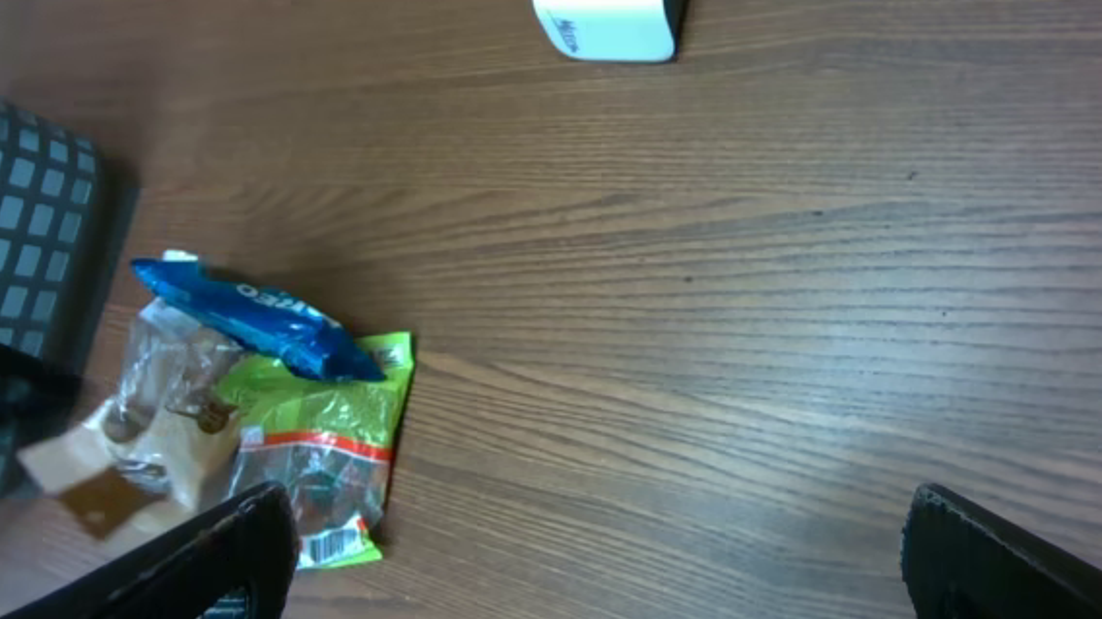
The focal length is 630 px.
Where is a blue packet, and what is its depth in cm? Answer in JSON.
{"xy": [280, 328], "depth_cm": 40.8}
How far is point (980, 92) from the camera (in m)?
0.340
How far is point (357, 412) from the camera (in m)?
0.429
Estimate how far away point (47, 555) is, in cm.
56.7
